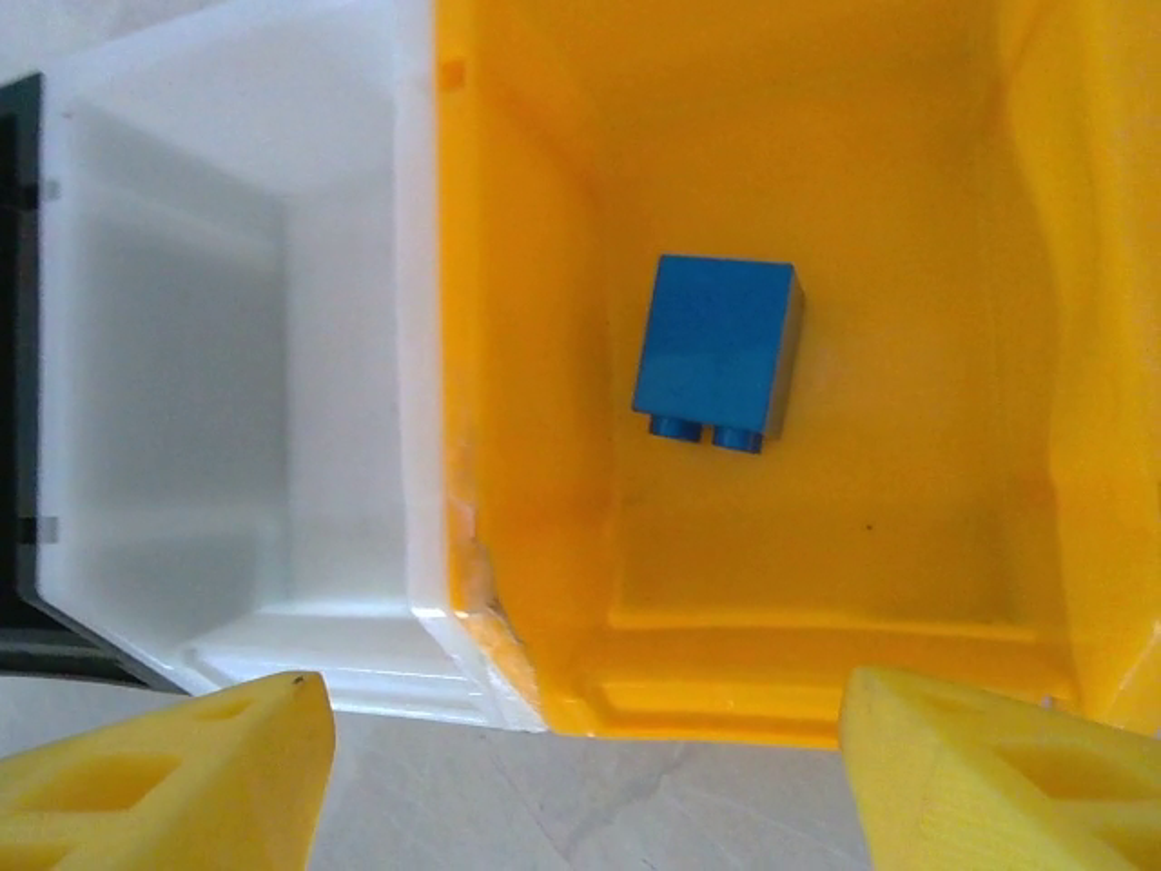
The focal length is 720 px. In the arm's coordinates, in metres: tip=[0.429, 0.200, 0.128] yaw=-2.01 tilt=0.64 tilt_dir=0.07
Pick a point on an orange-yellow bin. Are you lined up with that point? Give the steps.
Orange-yellow bin: pixel (949, 158)
Going straight down, the gripper lands at: (718, 601)
Gap right in the picture ~ 0.062 m
Gap up in the picture ~ 0.111 m
Picture right, in the arm's axes = (cos(yaw), sin(yaw)) = (cos(-2.01), sin(-2.01)) = (-0.425, -0.905)
Picture up, in the arm's axes = (-sin(yaw), cos(yaw)) = (0.905, -0.425)
Move = gap right * picture right + gap up * picture up = 0.062 * (-0.425, -0.905) + 0.111 * (0.905, -0.425) = (0.074, -0.103) m
Goal = tip + move = (0.429, 0.200) + (0.074, -0.103) = (0.503, 0.097) m
Length of the move = sqrt(0.074**2 + (-0.103)**2) = 0.127 m
Lined up (within 0.02 m)? 0.127 >= 0.02, so no
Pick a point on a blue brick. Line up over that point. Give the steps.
Blue brick: pixel (722, 316)
Going straight down, the gripper lands at: (718, 601)
Gap right in the picture ~ 0.008 m
Gap up in the picture ~ 0.069 m
Picture right, in the arm's axes = (cos(yaw), sin(yaw)) = (cos(-2.01), sin(-2.01)) = (-0.425, -0.905)
Picture up, in the arm's axes = (-sin(yaw), cos(yaw)) = (0.905, -0.425)
Move = gap right * picture right + gap up * picture up = 0.008 * (-0.425, -0.905) + 0.069 * (0.905, -0.425) = (0.059, -0.037) m
Goal = tip + move = (0.429, 0.200) + (0.059, -0.037) = (0.488, 0.163) m
Length of the move = sqrt(0.059**2 + (-0.037)**2) = 0.070 m
Lined up before moving (within 0.02 m)? 0.070 >= 0.02, so no
